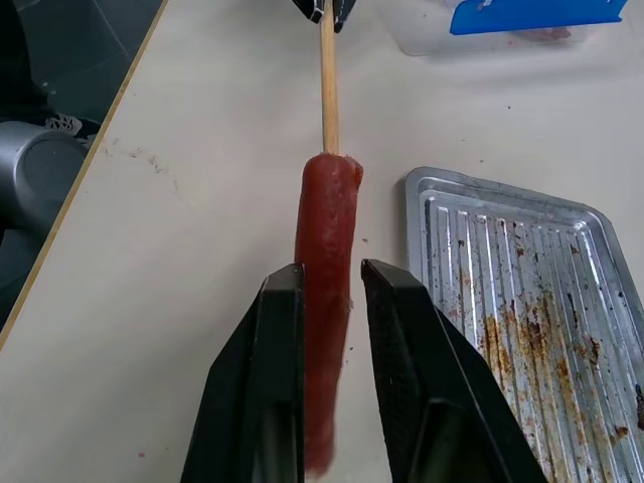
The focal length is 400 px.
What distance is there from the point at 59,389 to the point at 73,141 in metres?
0.281

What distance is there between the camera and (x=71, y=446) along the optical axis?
5.93 inches

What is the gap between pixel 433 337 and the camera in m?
0.067

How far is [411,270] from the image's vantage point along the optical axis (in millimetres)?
205

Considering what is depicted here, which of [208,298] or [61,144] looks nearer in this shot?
[208,298]

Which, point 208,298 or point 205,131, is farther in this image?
point 205,131

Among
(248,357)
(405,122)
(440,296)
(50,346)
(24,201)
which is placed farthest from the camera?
(24,201)

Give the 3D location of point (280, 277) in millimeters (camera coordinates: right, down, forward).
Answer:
(-8, 8, 89)

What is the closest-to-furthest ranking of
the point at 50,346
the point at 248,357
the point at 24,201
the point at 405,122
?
the point at 248,357
the point at 50,346
the point at 405,122
the point at 24,201

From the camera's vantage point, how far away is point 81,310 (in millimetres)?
175

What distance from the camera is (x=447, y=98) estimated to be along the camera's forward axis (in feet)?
0.920

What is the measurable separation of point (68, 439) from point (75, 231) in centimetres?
9.3

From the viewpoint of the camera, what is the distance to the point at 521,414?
0.611 ft

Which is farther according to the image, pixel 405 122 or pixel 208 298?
pixel 405 122

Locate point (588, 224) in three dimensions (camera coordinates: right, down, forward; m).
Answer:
(0.167, -0.010, 0.242)

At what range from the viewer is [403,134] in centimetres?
25.7

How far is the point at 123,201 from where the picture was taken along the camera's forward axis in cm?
20.4

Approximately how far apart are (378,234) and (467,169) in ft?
0.268

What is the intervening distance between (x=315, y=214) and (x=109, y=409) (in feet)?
0.408

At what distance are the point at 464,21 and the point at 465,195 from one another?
122 millimetres

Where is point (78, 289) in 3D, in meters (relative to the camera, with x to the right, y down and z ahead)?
(-0.109, 0.022, 0.179)

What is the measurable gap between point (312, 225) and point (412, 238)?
0.395 ft

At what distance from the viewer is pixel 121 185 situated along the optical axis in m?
0.208
